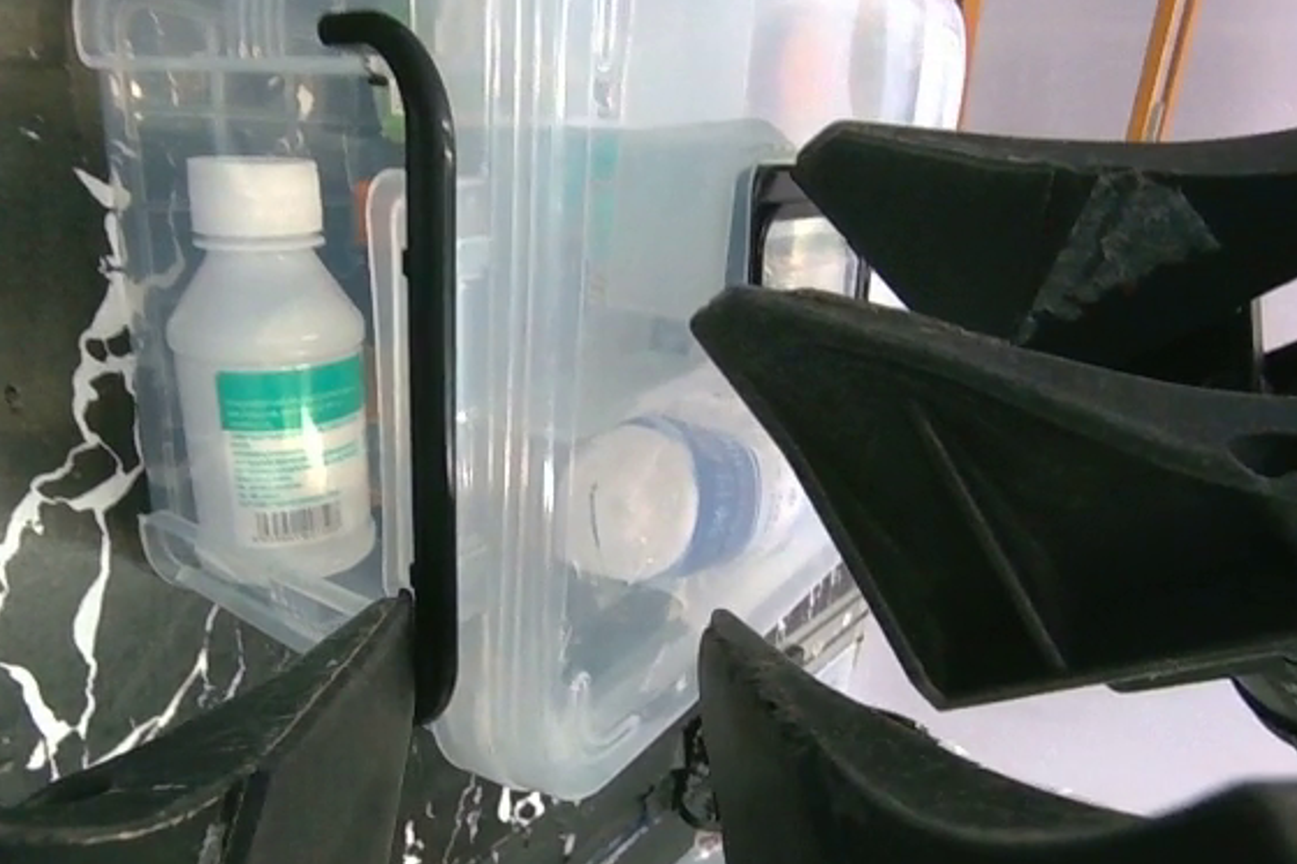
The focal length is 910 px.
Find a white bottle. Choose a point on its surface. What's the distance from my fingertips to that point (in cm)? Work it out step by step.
Where the fingertips would meet: pixel (553, 617), depth ~ 14.9 cm
White bottle: pixel (265, 332), depth ~ 20.0 cm
Ahead = object depth - fingertip depth = 20.0 - 14.9 = 5.1 cm
Right of the fingertips ~ -6.4 cm
Down from the fingertips ~ -5.6 cm
Distance = sqrt(ahead**2 + right**2 + down**2) = sqrt(5.1**2 + (-6.4)**2 + (-5.6)**2) = 9.9 cm
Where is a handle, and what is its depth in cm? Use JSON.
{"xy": [429, 269], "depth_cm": 12.4}
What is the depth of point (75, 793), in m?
0.070
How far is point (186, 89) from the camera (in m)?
0.196
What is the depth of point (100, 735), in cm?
24.0
